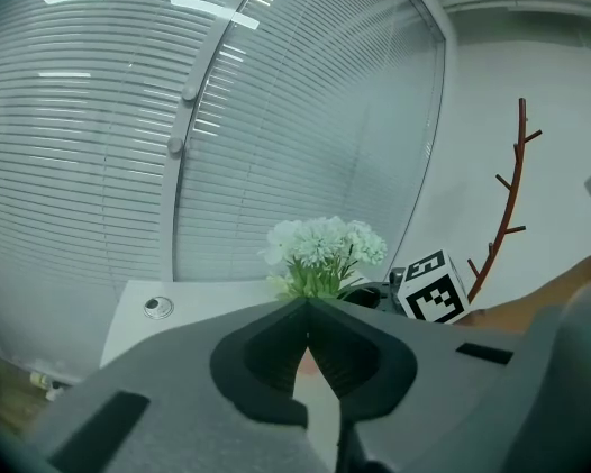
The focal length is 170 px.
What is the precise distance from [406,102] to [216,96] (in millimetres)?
768

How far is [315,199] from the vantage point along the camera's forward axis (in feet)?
1.721

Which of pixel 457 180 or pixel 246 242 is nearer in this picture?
pixel 246 242

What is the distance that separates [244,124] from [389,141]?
1.868 feet

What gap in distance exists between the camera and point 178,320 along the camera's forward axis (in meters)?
0.314

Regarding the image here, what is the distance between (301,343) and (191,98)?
1.446 ft

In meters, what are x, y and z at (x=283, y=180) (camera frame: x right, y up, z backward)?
(-0.034, 0.155, -0.451)

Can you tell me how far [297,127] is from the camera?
39.9 cm

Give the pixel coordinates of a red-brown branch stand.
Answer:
[514, 200]

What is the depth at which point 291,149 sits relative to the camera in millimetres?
422

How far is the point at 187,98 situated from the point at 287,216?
1.283 feet

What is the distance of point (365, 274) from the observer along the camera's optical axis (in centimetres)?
87.6

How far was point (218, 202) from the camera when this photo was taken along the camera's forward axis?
400 millimetres

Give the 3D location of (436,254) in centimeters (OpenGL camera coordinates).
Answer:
(17.9, -2.8, -17.8)

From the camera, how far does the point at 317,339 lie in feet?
0.325

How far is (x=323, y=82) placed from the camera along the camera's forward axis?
1.192ft

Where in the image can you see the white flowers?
[323, 249]

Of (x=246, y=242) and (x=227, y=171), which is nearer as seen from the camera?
(x=227, y=171)

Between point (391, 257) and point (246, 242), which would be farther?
point (391, 257)
